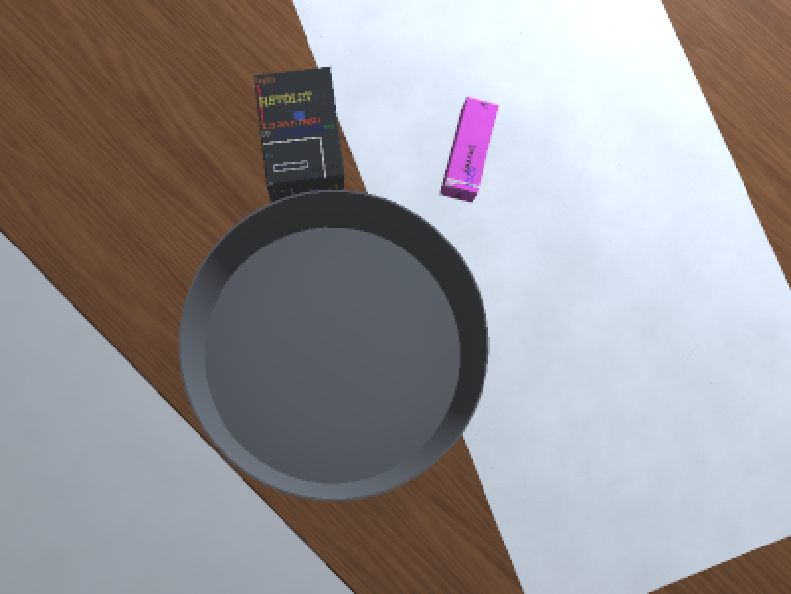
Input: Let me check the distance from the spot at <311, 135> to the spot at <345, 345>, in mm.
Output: 179 millimetres
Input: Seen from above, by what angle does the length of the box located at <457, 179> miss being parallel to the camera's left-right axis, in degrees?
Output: 76 deg
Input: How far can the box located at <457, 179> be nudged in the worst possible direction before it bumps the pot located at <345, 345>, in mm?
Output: 49 millimetres
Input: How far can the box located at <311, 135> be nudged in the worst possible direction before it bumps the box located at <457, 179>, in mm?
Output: 77 millimetres
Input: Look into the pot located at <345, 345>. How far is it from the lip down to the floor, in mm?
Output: 113 millimetres
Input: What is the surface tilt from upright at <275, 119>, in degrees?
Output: 90 deg
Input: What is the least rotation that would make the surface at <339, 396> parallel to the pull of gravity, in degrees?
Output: 90 deg
